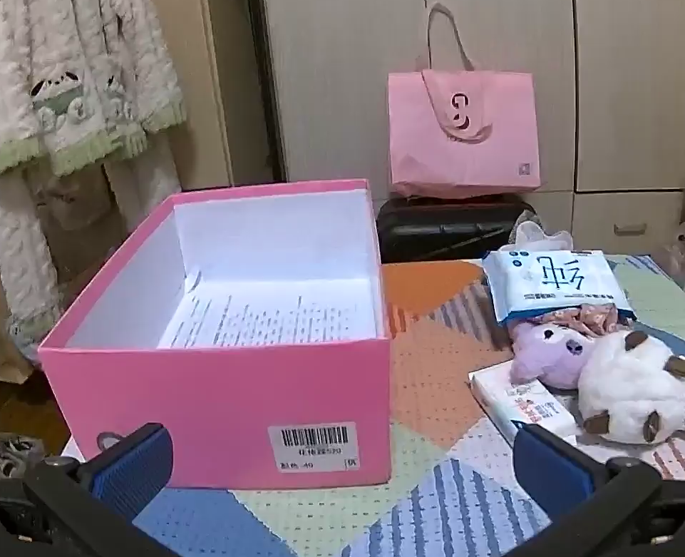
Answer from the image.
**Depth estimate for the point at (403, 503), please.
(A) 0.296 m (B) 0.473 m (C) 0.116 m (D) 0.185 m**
A

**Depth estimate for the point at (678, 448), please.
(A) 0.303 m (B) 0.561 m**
A

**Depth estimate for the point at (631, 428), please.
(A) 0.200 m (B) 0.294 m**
B

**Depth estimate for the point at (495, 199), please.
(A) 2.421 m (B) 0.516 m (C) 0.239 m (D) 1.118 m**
D

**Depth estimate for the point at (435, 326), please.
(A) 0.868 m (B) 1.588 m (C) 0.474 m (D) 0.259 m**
C

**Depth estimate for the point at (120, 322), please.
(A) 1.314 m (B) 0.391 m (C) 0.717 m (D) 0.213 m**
B

